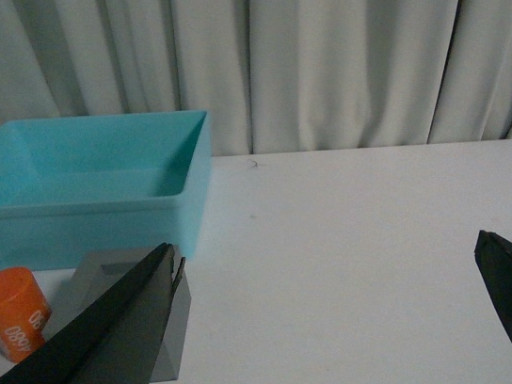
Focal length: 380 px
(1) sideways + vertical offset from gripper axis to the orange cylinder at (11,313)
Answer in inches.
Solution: 9.4 inches to the left, then 8.0 inches down
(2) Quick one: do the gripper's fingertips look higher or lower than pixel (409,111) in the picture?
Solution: lower
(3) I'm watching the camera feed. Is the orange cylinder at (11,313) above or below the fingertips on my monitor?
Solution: below
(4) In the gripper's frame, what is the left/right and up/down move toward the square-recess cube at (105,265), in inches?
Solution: 6.8 inches to the left, then 7.4 inches down
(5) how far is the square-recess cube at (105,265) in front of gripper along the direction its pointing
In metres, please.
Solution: 0.178 metres
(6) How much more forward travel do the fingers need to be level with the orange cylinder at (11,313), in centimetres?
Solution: 13.5 centimetres
